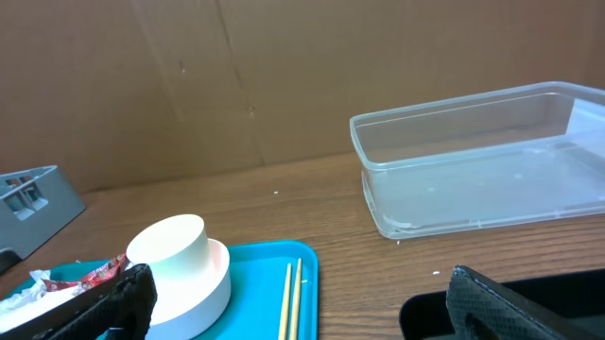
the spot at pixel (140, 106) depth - 61 centimeters
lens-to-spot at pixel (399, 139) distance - 49 centimeters
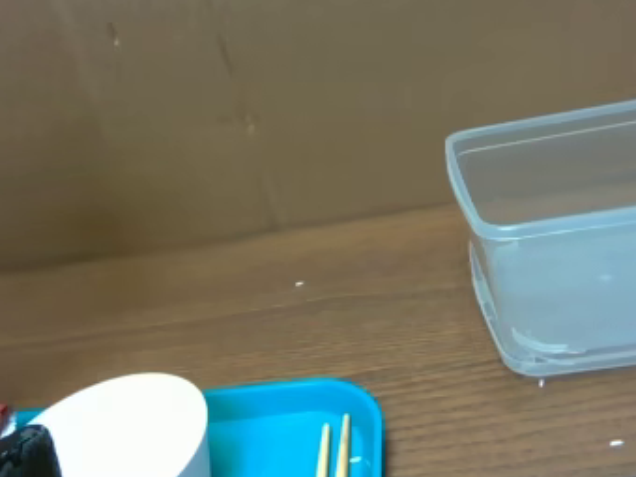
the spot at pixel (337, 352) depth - 44 centimeters
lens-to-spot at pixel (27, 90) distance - 62 centimeters
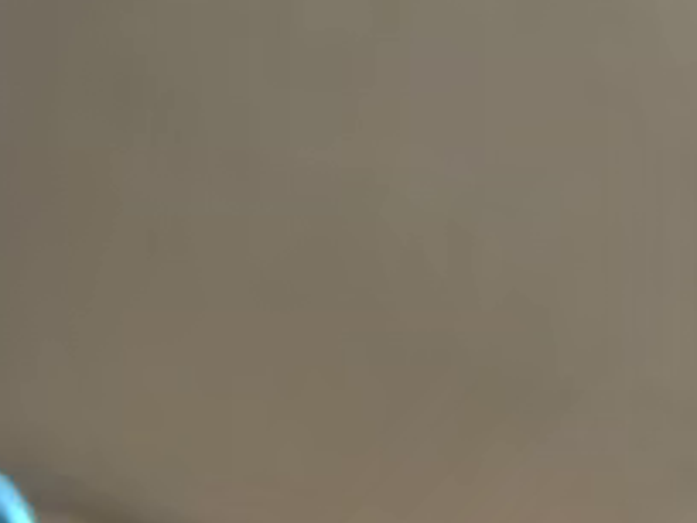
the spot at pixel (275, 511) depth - 63 centimeters
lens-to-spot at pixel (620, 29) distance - 44 centimeters
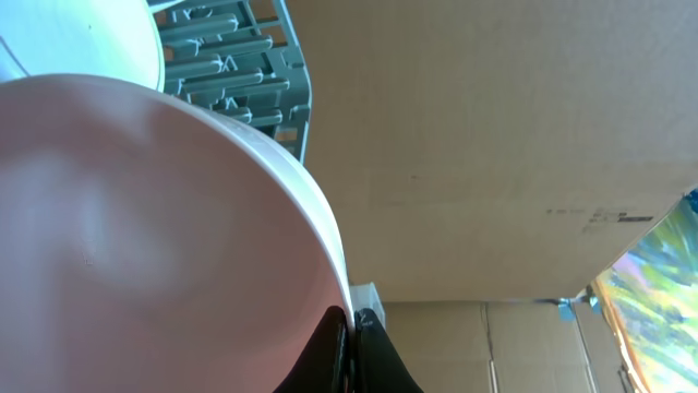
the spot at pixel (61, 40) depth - 13 centimeters
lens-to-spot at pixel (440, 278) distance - 115 centimeters
